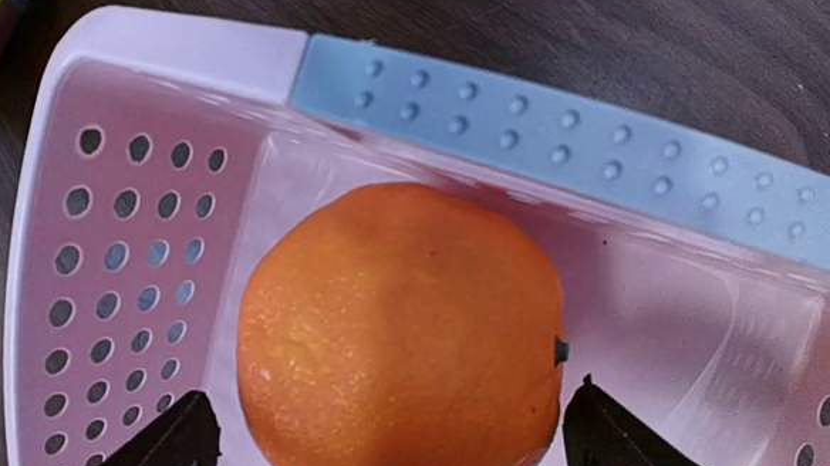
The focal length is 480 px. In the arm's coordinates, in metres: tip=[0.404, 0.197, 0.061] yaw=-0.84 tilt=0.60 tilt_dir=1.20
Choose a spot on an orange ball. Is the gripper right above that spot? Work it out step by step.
Orange ball: at (401, 345)
Spot straight below the gripper: (390, 421)
Offset right in the picture ≈ 0.010 m
Offset up in the picture ≈ 0.025 m
Picture right, in the arm's axes = (cos(yaw), sin(yaw)) = (cos(-0.84), sin(-0.84)) = (0.667, -0.745)
Picture up, in the arm's axes = (-sin(yaw), cos(yaw)) = (0.745, 0.667)
Move = offset right × picture right + offset up × picture up = 0.010 × (0.667, -0.745) + 0.025 × (0.745, 0.667) = (0.025, 0.009) m
Goal = tip + move = (0.404, 0.197) + (0.025, 0.009) = (0.429, 0.206) m
Distance to move = √(0.025² + 0.009²) = 0.027 m
Lined up (within 0.02 m)? 0.027 ≥ 0.02, so no
